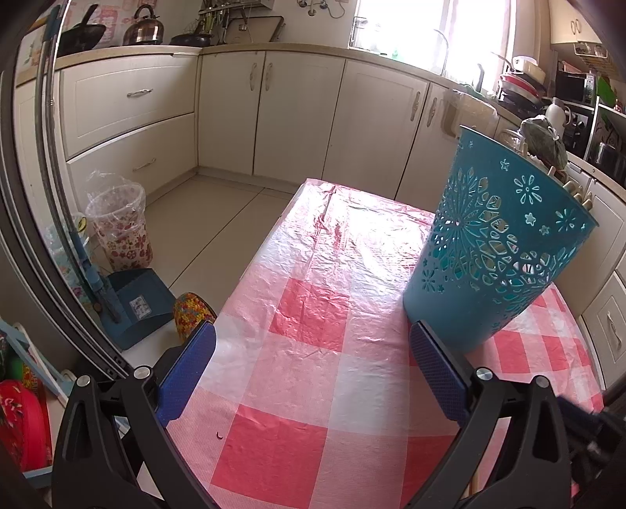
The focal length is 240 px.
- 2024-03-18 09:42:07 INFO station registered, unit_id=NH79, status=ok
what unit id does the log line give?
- NH79
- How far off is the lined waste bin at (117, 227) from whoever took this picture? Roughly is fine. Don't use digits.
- Fifty-four centimetres
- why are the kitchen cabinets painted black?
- they aren't, they're a pale cream or white
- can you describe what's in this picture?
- A robot gripper reaches over a table with a checked plastic cover and a teal container on it, in a kitchen with pale cabinets.
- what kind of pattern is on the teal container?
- It has a cut-out pattern of flowers and petal shapes.
